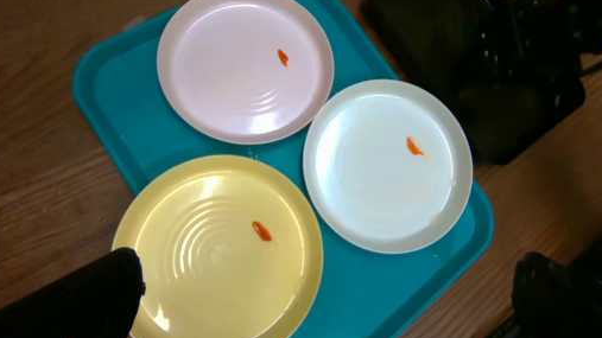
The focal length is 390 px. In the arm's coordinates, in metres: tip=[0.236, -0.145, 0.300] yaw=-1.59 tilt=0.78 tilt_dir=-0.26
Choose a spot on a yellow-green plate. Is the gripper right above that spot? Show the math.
Yellow-green plate: pixel (214, 238)
Spot straight below the gripper: (254, 255)
Error right in the image ≈ -0.038 m
Error up in the image ≈ 0.014 m
Image right, in the arm's axes = (cos(yaw), sin(yaw)) = (cos(-1.59), sin(-1.59)) = (-0.019, -1.000)
Image up, in the arm's axes = (-sin(yaw), cos(yaw)) = (1.000, -0.019)
Move = error right × image right + error up × image up = -0.038 × (-0.019, -1.000) + 0.014 × (1.000, -0.019) = (0.015, 0.038) m
Goal = tip + move = (0.236, -0.145) + (0.015, 0.038) = (0.251, -0.107) m
Length of the move = √(0.015² + 0.038²) = 0.041 m
Lined up (within 0.02 m)? 0.041 ≥ 0.02, so no
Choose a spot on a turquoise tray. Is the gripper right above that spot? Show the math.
Turquoise tray: pixel (101, 84)
Spot straight below the gripper: (254, 255)
Error right in the image ≈ -0.164 m
Error up in the image ≈ 0.164 m
Image right, in the arm's axes = (cos(yaw), sin(yaw)) = (cos(-1.59), sin(-1.59)) = (-0.019, -1.000)
Image up, in the arm's axes = (-sin(yaw), cos(yaw)) = (1.000, -0.019)
Move = error right × image right + error up × image up = -0.164 × (-0.019, -1.000) + 0.164 × (1.000, -0.019) = (0.167, 0.161) m
Goal = tip + move = (0.236, -0.145) + (0.167, 0.161) = (0.403, 0.016) m
Length of the move = √(0.167² + 0.161²) = 0.232 m
Lined up (within 0.02 m)? 0.232 ≥ 0.02, so no
